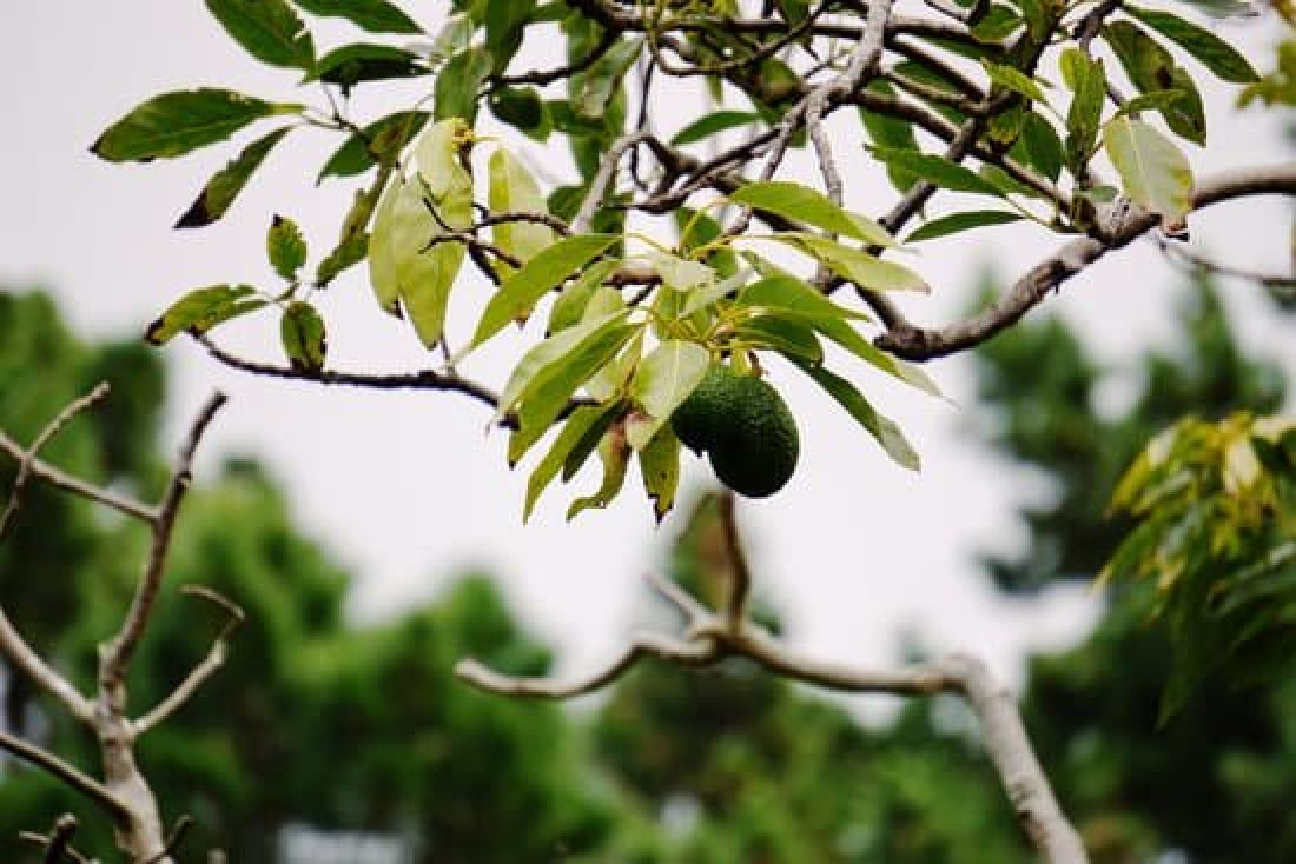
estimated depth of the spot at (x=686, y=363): 1.33 m
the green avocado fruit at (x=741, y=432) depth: 1.46 m
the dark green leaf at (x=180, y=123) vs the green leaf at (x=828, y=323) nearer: the green leaf
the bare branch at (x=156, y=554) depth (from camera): 1.90 m
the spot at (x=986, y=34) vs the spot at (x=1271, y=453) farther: the spot at (x=1271, y=453)
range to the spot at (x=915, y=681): 2.22 m
